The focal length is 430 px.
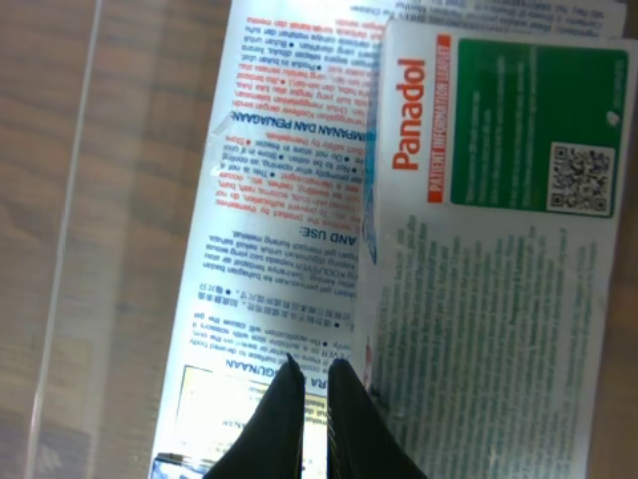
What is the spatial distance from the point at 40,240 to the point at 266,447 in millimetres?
136

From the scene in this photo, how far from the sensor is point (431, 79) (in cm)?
8.7

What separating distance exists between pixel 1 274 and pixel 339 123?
0.455 ft

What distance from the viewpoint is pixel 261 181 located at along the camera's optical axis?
11.5 centimetres

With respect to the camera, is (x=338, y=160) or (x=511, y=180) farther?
(x=338, y=160)

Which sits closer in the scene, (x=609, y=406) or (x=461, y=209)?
(x=461, y=209)

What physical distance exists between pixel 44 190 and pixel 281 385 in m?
0.12

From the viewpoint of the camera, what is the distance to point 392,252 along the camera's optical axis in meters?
0.09

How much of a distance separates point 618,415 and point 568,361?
0.08 m

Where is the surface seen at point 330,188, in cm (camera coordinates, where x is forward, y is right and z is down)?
(11.3, 0.3, -1.3)

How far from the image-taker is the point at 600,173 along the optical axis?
0.279 ft

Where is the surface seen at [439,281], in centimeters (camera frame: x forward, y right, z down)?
(9.0, 2.5, 0.9)

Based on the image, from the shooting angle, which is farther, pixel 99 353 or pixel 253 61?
pixel 99 353

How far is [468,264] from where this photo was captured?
8.9cm

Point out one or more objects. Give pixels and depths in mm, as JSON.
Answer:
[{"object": "white printed pack", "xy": [279, 200], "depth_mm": 114}, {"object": "Panadol pack", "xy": [493, 266], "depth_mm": 88}]

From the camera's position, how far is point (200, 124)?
0.489ft

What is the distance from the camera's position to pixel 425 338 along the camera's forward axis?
9.0 centimetres

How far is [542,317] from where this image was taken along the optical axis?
0.09 metres
